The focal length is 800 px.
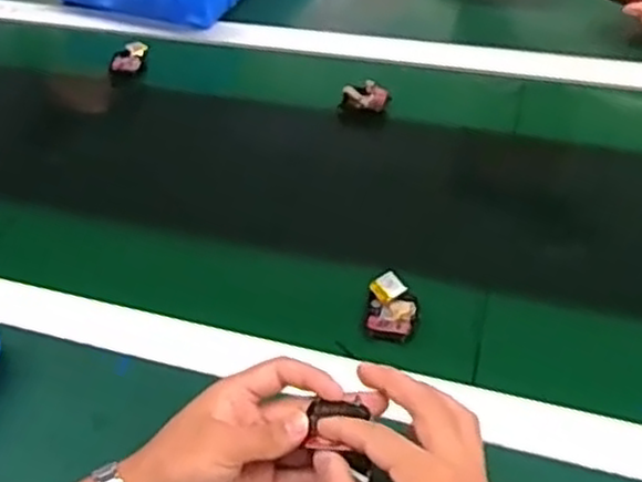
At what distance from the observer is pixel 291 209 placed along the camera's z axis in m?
1.40

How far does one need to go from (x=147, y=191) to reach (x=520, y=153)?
659 millimetres

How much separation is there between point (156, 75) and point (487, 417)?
2.274 feet

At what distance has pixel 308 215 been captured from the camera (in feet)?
4.58

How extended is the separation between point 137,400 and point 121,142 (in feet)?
3.31

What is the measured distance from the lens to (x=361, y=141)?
1341 mm

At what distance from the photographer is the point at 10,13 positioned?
3.076 ft

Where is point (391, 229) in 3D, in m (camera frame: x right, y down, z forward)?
(0.111, -0.017, 1.358)

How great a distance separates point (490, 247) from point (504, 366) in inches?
29.84

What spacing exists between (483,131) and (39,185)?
894 millimetres

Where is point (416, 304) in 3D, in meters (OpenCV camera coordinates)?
(0.067, 0.047, 0.598)

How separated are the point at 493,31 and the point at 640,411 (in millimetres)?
576

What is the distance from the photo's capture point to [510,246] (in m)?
1.30

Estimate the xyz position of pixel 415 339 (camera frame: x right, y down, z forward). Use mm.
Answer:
(65, 71, 582)

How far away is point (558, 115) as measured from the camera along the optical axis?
48.84 inches

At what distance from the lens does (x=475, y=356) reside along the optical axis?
0.57 m

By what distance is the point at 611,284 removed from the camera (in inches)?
49.15

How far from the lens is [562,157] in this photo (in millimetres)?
1241
